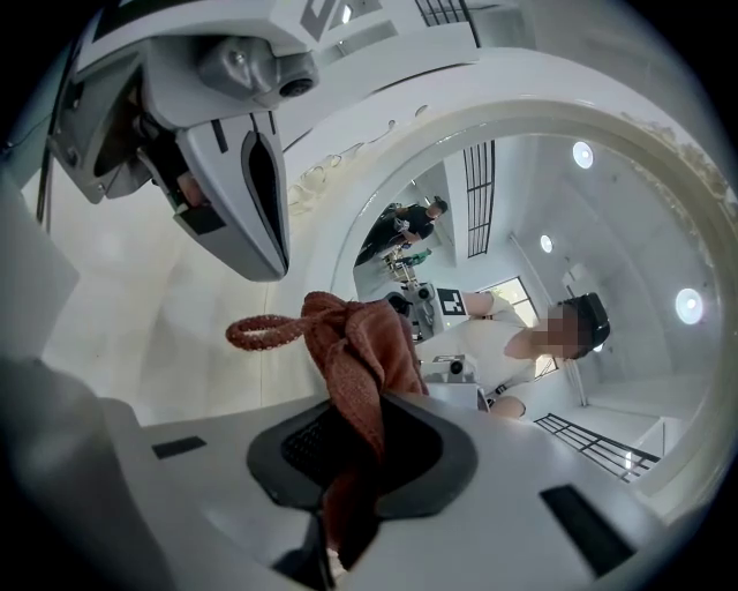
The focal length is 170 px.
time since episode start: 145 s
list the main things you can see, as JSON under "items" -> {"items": ["reddish-brown cloth", "round mirror", "gripper jaws", "person in a white top", "person in dark clothes", "ceiling lights", "window"]}
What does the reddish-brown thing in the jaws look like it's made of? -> It looks like a soft, fuzzy towel-like fabric.
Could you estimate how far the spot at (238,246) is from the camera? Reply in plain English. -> I'd estimate 0.074 m.
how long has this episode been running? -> The episode has been running for 145 s.
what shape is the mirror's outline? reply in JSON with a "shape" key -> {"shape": "round"}
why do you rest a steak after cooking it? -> Resting lets the juices settle back into the meat so fewer run out when you cut it.
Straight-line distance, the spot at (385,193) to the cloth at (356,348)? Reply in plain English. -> roughly 0.210 m
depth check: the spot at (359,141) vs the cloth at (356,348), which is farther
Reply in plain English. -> Looks like the spot at (359,141).
